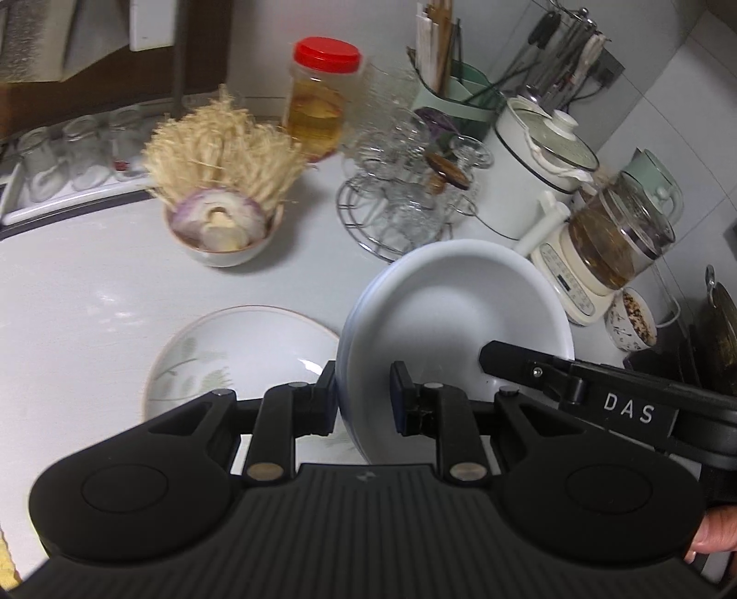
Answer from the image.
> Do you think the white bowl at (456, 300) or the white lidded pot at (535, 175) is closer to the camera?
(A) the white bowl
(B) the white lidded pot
A
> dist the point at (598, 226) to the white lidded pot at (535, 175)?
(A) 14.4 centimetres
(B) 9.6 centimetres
A
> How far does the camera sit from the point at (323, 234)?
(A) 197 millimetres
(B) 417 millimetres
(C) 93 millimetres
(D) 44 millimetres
B
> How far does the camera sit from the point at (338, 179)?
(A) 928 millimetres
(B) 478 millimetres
B
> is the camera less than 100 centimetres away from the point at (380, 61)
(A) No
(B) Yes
B
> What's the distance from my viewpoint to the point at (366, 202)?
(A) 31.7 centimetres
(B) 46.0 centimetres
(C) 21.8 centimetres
B
